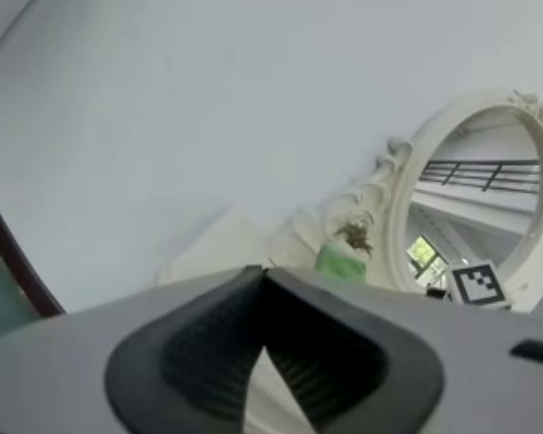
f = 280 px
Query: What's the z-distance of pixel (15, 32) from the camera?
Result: 609 mm
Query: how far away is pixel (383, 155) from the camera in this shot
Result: 669 mm
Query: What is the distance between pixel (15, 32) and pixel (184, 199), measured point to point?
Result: 886 mm
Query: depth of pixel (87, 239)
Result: 746 mm
